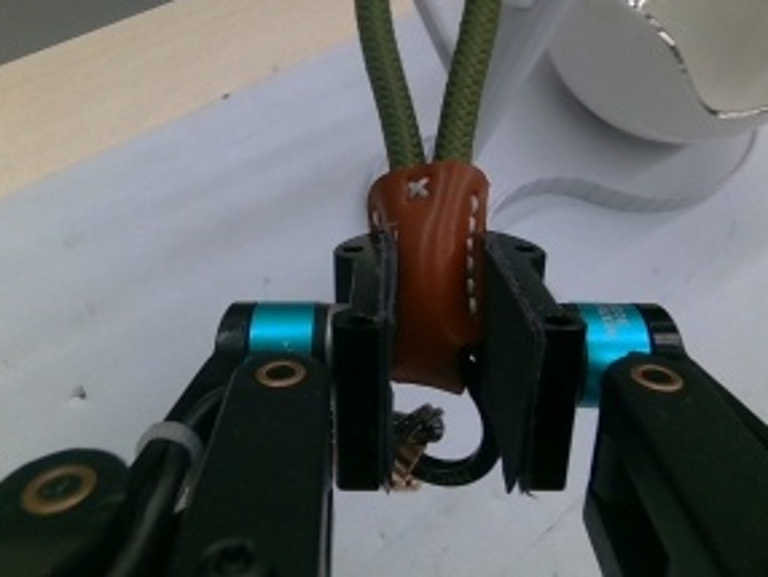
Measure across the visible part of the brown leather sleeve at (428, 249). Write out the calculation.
Physical size: about 4.0 cm
Edge pixels: (428, 165), (428, 385)
Size in the image = 385 - 165 = 220 px
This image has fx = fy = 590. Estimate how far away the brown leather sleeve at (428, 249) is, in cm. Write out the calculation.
Distance = focal length * physical size / size in the image = 590 * 4.0 / 220 = 10.7 cm
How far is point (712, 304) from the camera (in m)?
0.288
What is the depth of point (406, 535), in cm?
22.3
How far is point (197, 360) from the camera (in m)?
0.233
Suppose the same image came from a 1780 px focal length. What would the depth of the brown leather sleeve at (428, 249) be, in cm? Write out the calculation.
Distance = focal length * physical size / size in the image = 1780 * 4.0 / 220 = 32.4 cm
